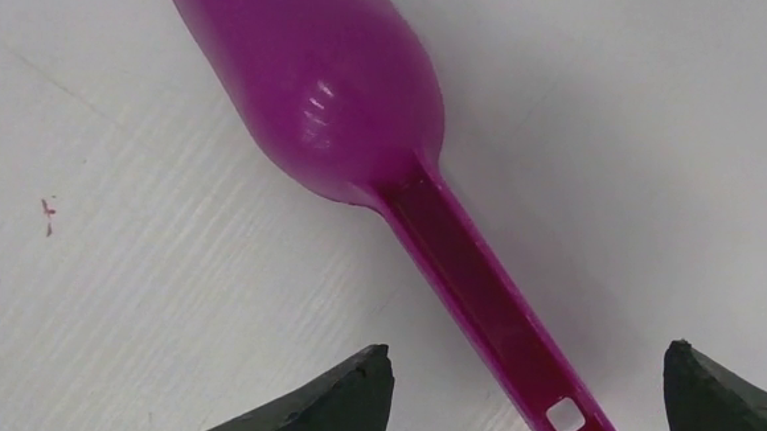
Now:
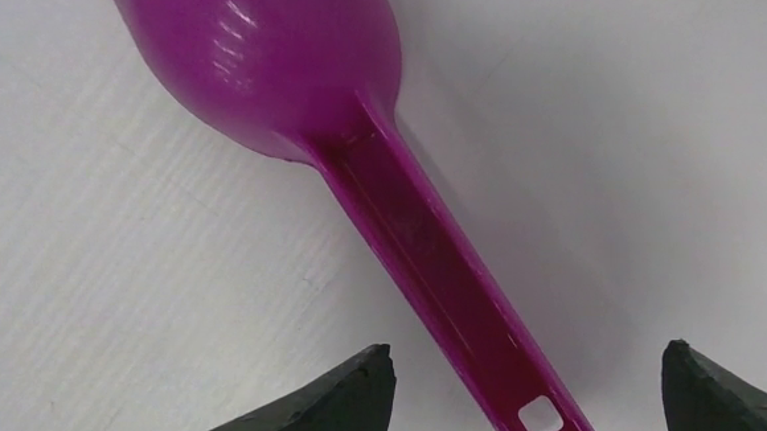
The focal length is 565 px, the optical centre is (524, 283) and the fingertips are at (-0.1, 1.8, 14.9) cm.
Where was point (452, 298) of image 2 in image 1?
[489, 312]
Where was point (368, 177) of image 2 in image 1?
[421, 215]
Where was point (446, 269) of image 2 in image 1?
[484, 288]
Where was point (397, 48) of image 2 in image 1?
[441, 111]
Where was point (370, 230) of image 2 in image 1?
[424, 258]
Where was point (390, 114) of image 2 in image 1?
[437, 164]
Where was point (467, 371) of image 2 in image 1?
[504, 378]
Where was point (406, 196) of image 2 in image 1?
[452, 229]
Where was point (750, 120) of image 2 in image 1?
[726, 154]
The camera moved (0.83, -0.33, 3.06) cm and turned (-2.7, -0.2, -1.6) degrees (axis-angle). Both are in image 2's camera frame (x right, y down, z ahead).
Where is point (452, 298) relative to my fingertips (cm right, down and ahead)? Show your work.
Same point in image 1: (489, 312)
Lens distortion: small
With the camera's turn undone = (489, 312) rotated by (2.7, 0.2, 1.6) degrees = (491, 284)
Shift in x = 491 − 452 = 39 px
Pixels from centre = 491 − 524 = -33 px
Depth = (focal length × move right − pixels from centre × move ahead) ÷ shift = (565 × 0.83 − (-33) × 3.06) ÷ 39 = (468.95 − (-100.98)) ÷ 39 = 569.93 ÷ 39 = 14.6 cm
Right of the camera = (x − centre x) × depth ÷ focal length = (452 − 524) × 14.6 ÷ 565 = -1.9 cm
Down from the camera = (y − centre y) × depth ÷ focal length = (298 − 283) × 14.6 ÷ 565 = 0.4 cm
Offset = (right, down, depth) − fingertips = (-1.9, 0.4, 14.6) − (-0.1, 1.8, 14.9) = (-1.8, -1.4, -0.3) cm
Would the fingertips close on that exact spot? maybe
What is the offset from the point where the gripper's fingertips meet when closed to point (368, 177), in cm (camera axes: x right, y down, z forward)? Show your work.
Same point in image 1: (421, 215)
Lens distortion: small
With the camera's turn undone = (421, 215) rotated by (2.7, 0.2, 1.6) degrees = (425, 185)
Shift in x = 425 − 368 = 57 px
Pixels from centre = 425 − 524 = -99 px
Depth = (focal length × move right − pixels from centre × move ahead) ÷ shift = (565 × 0.83 − (-99) × 3.06) ÷ 57 = (468.95 − (-302.94)) ÷ 57 = 771.89 ÷ 57 = 13.5 cm
Right of the camera = (x − centre x) × depth ÷ focal length = (368 − 524) × 13.5 ÷ 565 = -3.7 cm
Down from the camera = (y − centre y) × depth ÷ focal length = (177 − 283) × 13.5 ÷ 565 = -2.5 cm
Offset = (right, down, depth) − fingertips = (-3.7, -2.5, 13.5) − (-0.1, 1.8, 14.9) = (-3.6, -4.3, -1.4) cm
Would the fingertips close on that exact spot? no
